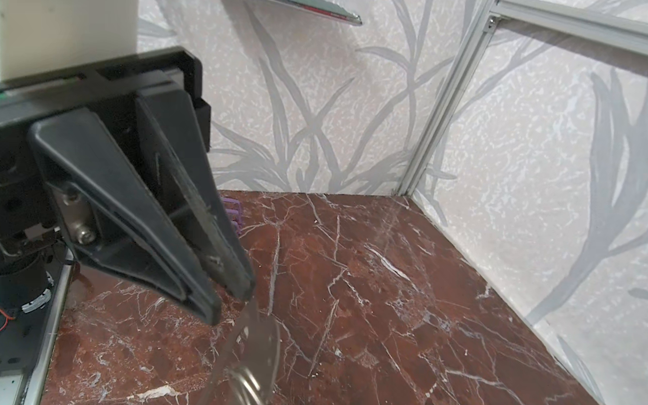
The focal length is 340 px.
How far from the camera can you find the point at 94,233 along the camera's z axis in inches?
4.94

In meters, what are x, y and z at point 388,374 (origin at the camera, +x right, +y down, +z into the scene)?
(0.082, 0.214, 0.446)

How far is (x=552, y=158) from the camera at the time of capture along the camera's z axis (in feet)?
2.14

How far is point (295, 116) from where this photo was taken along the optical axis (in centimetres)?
72.9

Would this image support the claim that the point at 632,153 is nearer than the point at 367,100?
Yes

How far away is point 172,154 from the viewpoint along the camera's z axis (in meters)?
0.12

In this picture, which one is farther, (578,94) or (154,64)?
(578,94)

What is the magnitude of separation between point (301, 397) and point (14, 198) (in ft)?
1.16

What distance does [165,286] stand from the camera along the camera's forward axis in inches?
4.47

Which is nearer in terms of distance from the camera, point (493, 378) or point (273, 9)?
point (493, 378)

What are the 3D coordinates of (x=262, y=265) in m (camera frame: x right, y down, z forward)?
(-0.102, 0.097, 0.534)

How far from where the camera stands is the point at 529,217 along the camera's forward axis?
2.218 ft

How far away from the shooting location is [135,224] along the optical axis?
3.97 inches

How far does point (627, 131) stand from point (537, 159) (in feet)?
0.39

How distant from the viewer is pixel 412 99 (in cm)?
81.5

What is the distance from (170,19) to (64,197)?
54.8 cm

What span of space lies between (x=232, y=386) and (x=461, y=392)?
0.30 metres

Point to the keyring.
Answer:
(251, 344)
